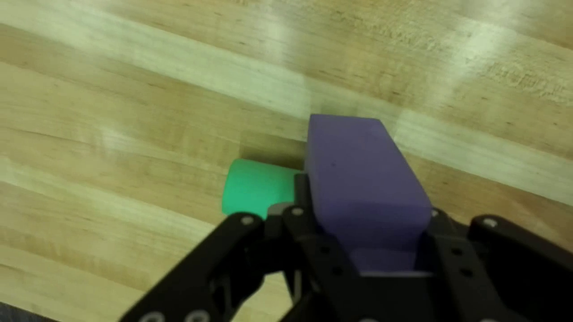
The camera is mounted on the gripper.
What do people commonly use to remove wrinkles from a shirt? A clothes iron
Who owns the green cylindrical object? The photo doesn't show who owns it, so I can't tell.
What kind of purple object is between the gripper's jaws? Block
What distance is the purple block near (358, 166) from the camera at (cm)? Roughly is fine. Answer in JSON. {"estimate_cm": 14}
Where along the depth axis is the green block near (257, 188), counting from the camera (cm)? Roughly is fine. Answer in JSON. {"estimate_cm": 19}
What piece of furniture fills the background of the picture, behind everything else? Table
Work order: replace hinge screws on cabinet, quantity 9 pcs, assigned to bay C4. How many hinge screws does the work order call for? The work order calls for 9 pcs.
